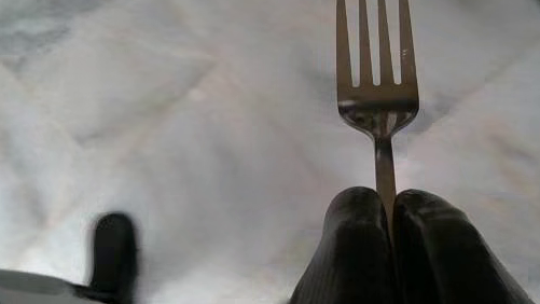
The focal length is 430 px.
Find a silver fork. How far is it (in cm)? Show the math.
Position in the image: (379, 108)
Opposite edges: (338, 108), (418, 101)
Size in the image = √((418 − 338)² + (108 − 101)²) = 80 px
Actual size ≈ 2.3 cm
Distance from the camera = focal length × actual size / size in the image = 430 × 2.3 / 80 = 12.4 cm
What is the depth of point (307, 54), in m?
0.642
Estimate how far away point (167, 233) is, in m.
0.647
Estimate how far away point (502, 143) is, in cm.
63.0
